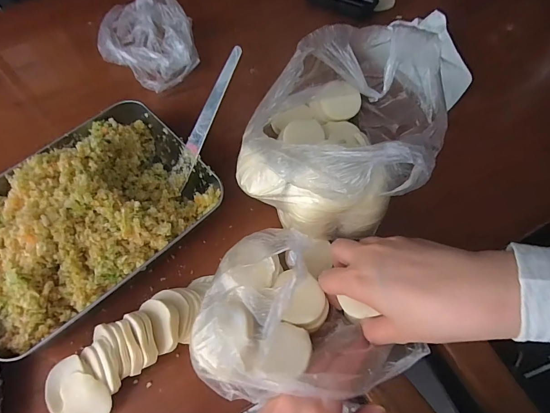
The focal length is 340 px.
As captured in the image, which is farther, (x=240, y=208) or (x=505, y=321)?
(x=240, y=208)

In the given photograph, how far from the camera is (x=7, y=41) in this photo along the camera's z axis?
2.392ft

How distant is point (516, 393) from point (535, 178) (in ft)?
0.887

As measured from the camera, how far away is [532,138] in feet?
1.569

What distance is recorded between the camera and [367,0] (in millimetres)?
546

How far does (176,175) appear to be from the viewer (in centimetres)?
38.1

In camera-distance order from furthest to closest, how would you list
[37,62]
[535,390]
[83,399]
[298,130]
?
[37,62], [535,390], [298,130], [83,399]

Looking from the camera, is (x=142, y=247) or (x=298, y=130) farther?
(x=298, y=130)

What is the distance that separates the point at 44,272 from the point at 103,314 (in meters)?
0.069

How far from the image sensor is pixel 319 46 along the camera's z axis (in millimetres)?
328

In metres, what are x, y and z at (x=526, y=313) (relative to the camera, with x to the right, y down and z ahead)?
(0.141, 0.060, 0.200)

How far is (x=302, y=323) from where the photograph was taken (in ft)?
0.948

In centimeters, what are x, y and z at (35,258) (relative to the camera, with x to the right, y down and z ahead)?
(-21.7, 4.7, 29.8)

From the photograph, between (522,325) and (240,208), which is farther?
(240,208)

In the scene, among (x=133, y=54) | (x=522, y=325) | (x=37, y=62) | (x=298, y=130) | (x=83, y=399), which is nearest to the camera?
(x=522, y=325)

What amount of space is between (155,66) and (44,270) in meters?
0.300

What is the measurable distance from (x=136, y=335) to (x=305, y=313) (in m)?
0.145

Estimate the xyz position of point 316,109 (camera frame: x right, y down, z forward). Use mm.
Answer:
(48, -116, 422)

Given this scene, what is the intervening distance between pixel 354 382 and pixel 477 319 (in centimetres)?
9.8

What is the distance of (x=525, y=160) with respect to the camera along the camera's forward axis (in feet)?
1.545

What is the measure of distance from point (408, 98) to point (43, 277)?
41.6 centimetres

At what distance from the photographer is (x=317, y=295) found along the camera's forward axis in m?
0.301

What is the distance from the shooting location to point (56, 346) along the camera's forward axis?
12.37 inches
